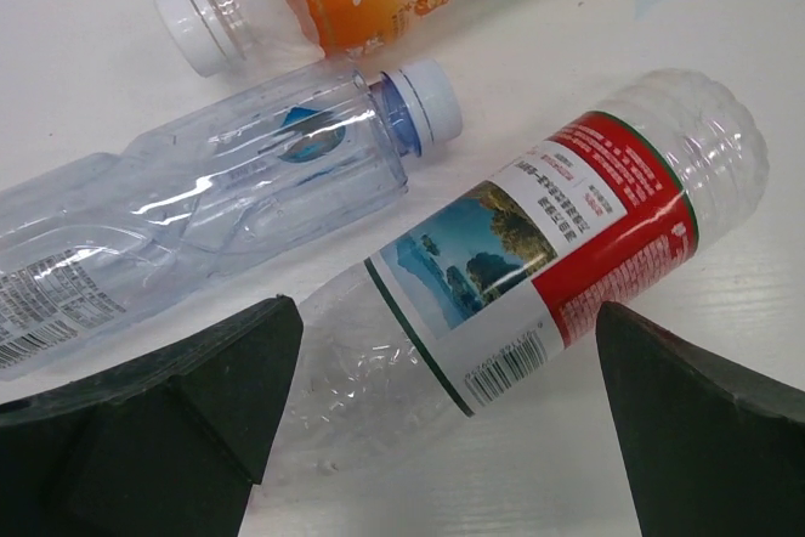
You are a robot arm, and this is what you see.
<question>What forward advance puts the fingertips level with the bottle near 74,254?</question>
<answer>1.3 centimetres</answer>
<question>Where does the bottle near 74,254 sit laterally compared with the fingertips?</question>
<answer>left: 10.9 centimetres</answer>
